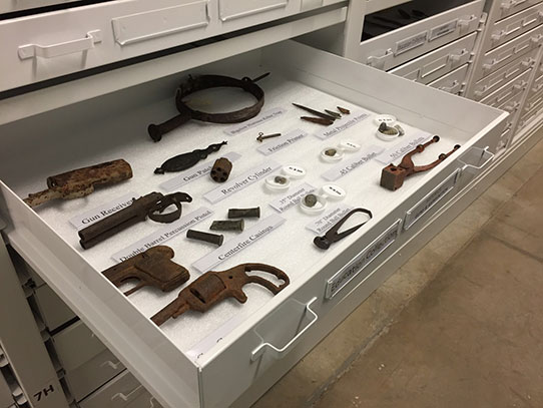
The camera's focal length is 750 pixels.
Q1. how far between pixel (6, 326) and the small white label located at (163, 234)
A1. About 32.5 centimeters apart.

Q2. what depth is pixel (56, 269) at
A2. 99.8 centimeters or so.

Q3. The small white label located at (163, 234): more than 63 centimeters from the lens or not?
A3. yes

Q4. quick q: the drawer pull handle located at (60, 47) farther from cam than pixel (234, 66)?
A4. no

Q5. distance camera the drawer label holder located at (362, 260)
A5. Estimated at 101.3 centimeters.

